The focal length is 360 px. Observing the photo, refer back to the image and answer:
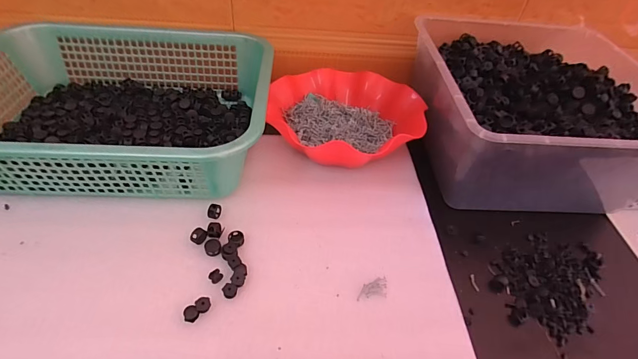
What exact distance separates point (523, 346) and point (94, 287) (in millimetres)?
433

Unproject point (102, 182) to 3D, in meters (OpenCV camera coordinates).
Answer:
(-0.242, 0.004, 0.396)

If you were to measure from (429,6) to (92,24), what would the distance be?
0.528 metres

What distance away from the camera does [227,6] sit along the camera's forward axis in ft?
1.784

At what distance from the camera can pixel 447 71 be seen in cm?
43.5

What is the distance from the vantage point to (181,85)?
0.593 metres

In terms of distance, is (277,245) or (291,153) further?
(291,153)

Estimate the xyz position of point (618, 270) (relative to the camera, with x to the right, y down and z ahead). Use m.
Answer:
(0.355, 0.108, 0.422)

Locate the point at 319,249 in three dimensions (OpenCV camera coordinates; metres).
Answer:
(0.001, 0.079, 0.400)

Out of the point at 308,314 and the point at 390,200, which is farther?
the point at 390,200

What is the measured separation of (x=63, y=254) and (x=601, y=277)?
1.964 ft

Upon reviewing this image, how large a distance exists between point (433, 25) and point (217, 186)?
41.9 centimetres

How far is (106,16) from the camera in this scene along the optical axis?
54.9 cm

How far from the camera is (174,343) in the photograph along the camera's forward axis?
1.058 ft

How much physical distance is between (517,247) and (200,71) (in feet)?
1.734

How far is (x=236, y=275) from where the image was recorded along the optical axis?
36.3 centimetres

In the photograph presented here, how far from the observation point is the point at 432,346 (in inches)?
13.03

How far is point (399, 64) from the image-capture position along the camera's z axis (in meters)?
0.616

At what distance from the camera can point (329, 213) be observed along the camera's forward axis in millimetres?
436

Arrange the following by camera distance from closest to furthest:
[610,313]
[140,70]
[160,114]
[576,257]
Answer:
[610,313], [576,257], [160,114], [140,70]

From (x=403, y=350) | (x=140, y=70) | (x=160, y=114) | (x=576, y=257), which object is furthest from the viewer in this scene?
(x=140, y=70)

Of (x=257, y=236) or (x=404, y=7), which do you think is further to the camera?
(x=404, y=7)

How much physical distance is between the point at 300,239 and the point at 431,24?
1.325 feet
